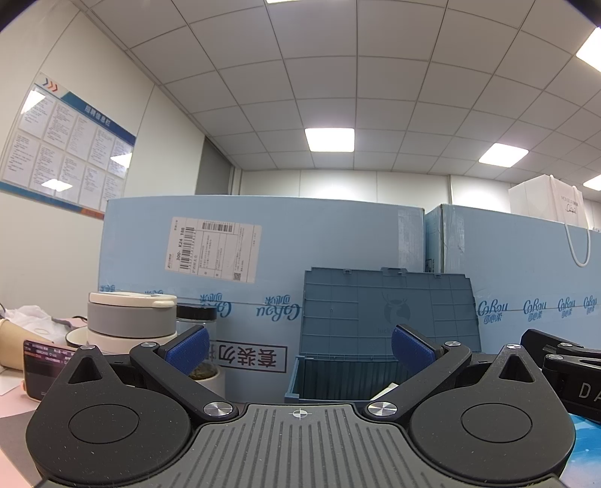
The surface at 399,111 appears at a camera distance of 2.48 m.
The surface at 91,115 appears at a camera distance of 1.42 m.
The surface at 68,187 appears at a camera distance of 1.36 m.
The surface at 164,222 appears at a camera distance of 0.35 m.
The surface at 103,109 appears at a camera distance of 1.52 m.
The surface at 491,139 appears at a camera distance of 2.59 m.
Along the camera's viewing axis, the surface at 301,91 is 2.32 m out.
